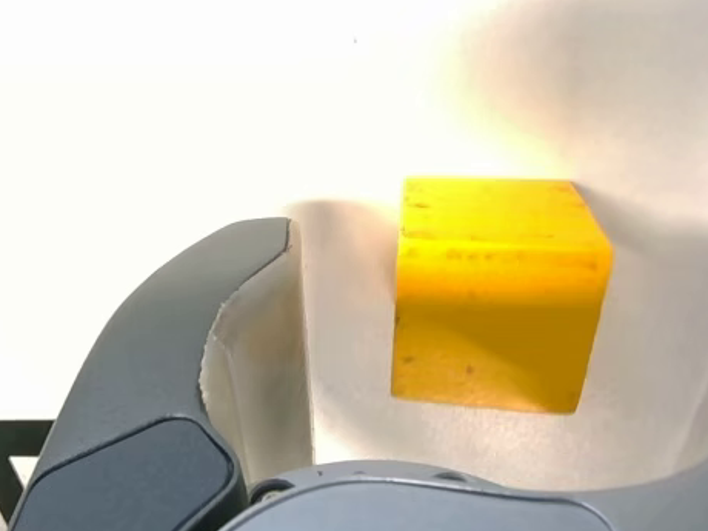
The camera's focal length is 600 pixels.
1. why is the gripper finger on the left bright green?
It isn't green, the finger is dark grey with a pale inner pad.
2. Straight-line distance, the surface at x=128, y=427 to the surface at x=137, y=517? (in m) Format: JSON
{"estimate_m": 0.013}
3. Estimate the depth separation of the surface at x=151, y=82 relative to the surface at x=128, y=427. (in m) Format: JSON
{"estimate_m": 0.079}
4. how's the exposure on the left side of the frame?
blown out, nearly pure white
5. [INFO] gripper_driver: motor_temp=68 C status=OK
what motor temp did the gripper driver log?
68 C
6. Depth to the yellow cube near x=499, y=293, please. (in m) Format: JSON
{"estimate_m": 0.124}
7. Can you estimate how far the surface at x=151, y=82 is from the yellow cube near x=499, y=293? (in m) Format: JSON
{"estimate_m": 0.100}
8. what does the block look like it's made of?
It looks like painted wood, though plastic is possible.
